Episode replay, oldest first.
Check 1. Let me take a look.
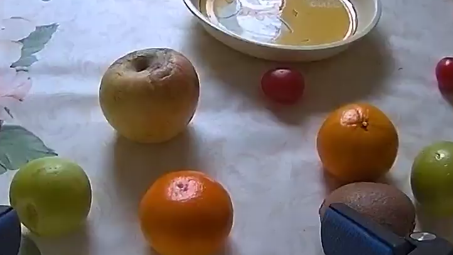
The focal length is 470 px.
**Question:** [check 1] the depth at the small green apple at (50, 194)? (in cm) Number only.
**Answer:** 26.7

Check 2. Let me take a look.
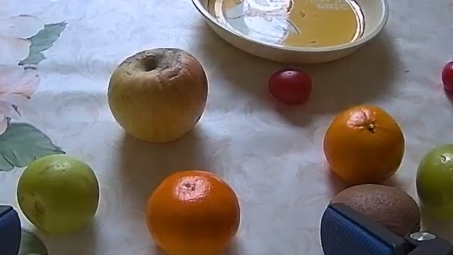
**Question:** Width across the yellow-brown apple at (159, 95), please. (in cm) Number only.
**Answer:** 6.9

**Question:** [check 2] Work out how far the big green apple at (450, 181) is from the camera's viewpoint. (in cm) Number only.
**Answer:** 26.3

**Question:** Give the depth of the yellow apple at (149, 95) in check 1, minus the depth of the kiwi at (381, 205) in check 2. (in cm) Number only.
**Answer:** 4.9

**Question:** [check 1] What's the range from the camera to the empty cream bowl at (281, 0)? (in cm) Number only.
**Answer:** 45.8

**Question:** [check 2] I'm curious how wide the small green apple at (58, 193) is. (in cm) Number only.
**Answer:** 5.2

